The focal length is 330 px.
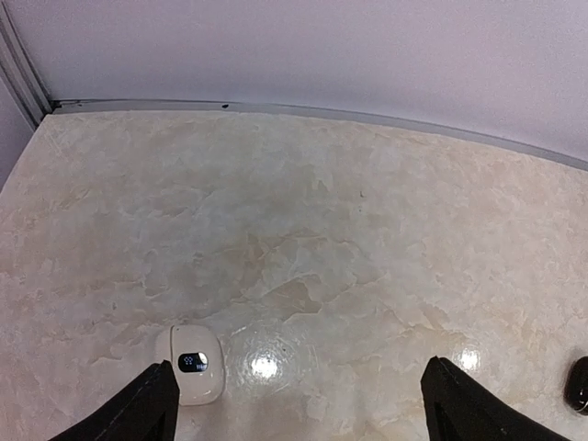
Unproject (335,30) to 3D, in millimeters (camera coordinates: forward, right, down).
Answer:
(277, 39, -185)

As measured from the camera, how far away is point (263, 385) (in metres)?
0.20

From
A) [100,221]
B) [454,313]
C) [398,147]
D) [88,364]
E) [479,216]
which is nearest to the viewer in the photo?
[88,364]

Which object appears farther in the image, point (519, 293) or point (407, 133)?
point (407, 133)

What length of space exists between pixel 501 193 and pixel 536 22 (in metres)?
0.19

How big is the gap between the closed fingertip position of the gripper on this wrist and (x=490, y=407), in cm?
5.8

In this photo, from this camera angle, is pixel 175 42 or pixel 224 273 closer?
pixel 224 273

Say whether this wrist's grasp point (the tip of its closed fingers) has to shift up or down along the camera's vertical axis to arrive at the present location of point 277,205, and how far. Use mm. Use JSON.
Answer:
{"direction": "up", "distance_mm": 64}

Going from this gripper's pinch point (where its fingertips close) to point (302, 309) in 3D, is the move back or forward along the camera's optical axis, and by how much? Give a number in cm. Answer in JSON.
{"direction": "forward", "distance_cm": 13.4}

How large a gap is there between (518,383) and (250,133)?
0.34 meters

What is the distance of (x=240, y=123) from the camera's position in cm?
31.8

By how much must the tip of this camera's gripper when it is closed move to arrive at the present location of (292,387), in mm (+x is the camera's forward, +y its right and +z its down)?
(106, -3, 61)

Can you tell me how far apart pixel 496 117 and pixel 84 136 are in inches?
19.41

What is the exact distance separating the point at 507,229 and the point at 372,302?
167mm

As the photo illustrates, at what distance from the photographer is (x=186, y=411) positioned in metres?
0.19

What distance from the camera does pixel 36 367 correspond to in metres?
0.18

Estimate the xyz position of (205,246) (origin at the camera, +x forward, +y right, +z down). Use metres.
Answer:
(0.248, -0.071, 0.020)

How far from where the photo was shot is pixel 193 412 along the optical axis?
0.610 ft

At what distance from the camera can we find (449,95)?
1.074 feet

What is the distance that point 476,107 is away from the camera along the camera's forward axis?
0.34m

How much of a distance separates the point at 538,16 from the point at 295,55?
264 mm

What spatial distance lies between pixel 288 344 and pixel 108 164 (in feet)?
0.79

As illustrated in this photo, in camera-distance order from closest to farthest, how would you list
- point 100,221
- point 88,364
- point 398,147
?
point 88,364 → point 100,221 → point 398,147

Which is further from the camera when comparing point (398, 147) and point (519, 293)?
point (398, 147)

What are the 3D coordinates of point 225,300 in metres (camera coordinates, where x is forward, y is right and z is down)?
(0.228, -0.051, 0.058)

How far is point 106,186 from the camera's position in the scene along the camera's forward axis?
27.1cm

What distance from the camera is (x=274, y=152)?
29.9 cm
